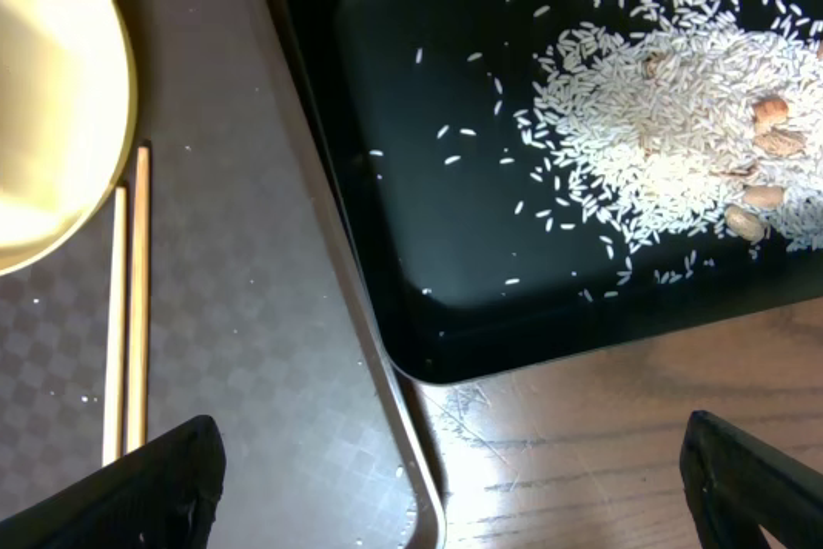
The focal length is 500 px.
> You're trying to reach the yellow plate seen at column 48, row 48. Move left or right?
left
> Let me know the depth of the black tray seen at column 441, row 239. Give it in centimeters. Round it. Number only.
24
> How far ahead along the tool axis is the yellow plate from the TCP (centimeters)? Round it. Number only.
18
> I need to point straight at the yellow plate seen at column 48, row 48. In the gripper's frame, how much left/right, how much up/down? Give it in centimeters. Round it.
18 to the left, 7 up
